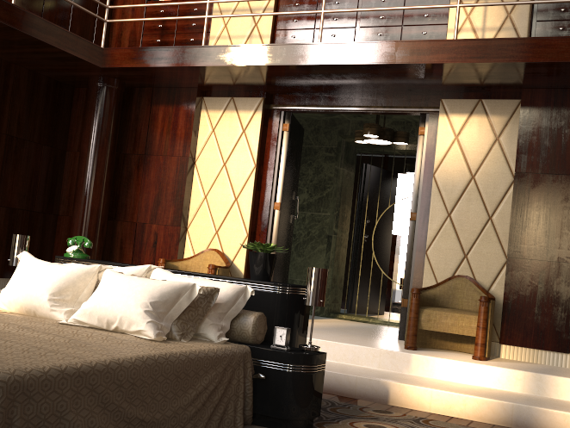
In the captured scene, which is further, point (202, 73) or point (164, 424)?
point (202, 73)

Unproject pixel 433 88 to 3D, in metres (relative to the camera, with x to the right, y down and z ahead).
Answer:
(1.12, -0.95, 5.79)

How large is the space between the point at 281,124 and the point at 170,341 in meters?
3.61

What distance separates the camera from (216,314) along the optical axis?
11.6 feet

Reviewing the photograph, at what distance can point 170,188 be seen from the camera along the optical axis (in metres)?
6.62

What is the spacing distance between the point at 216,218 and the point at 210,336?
313cm

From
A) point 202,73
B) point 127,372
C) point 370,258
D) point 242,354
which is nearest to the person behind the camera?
point 127,372

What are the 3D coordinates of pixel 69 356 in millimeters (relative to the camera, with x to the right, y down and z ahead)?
(-698, 462, 2451)

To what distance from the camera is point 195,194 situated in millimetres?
6620

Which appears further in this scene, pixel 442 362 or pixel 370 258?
pixel 370 258

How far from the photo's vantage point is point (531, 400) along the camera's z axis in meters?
4.47

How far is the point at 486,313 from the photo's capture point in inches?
200

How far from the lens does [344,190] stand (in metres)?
8.05

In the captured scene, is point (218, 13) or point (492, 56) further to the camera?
point (218, 13)

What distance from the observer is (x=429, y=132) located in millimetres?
5995

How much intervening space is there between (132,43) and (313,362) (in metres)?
4.56

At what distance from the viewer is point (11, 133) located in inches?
254

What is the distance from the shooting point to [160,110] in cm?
675

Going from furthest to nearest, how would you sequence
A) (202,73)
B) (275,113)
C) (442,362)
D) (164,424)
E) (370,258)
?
(370,258), (275,113), (202,73), (442,362), (164,424)

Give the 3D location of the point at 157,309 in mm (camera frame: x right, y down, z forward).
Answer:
(-548, 409, 3257)

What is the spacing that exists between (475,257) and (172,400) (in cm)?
331

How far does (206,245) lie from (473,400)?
9.46 ft

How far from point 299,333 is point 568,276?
2.35 metres
